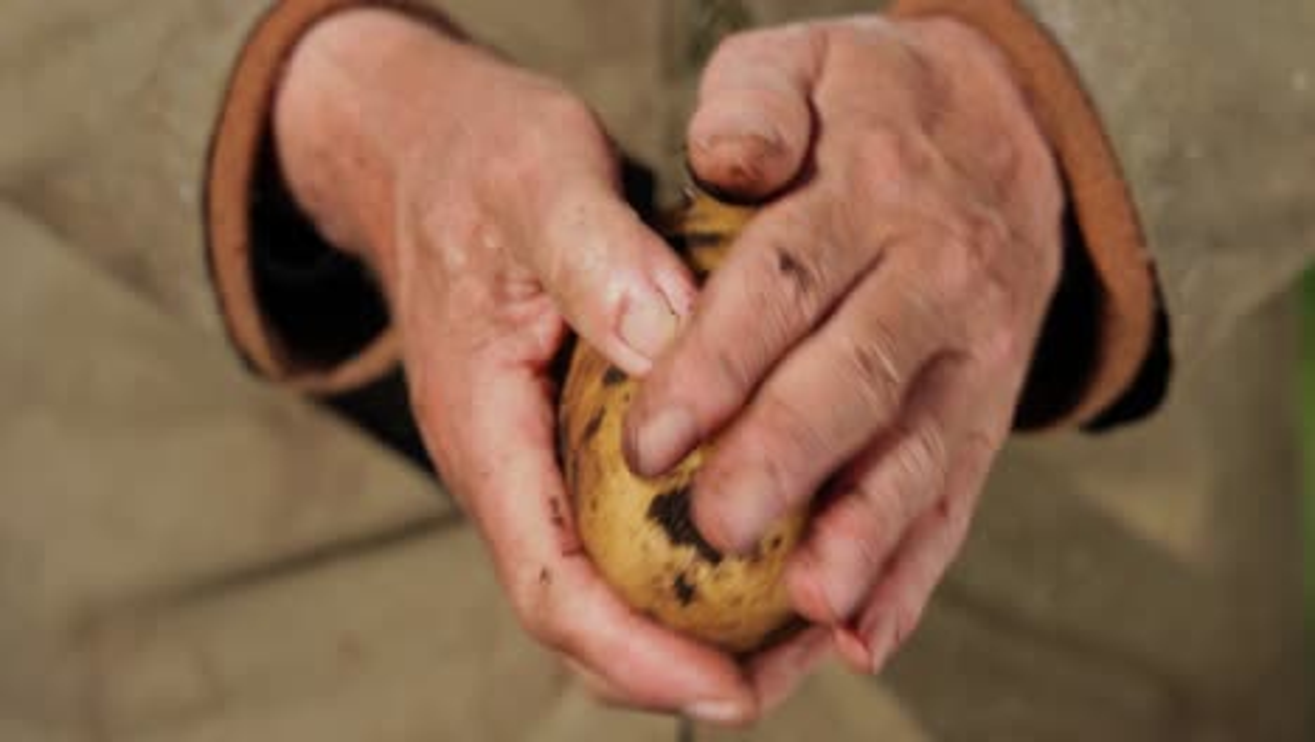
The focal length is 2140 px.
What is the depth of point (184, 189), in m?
0.616
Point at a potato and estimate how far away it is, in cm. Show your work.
Pixel: (661, 510)
Opposite edges: (678, 217), (701, 639)
Span in the image = √((701 − 678)² + (639 − 217)²) = 423 px
Real span ≈ 10.0 cm
Depth = focal length × real span / span in the image = 2140 × 10.0 / 423 = 50.6 cm
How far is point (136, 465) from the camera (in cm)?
70.0
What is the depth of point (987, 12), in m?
0.576
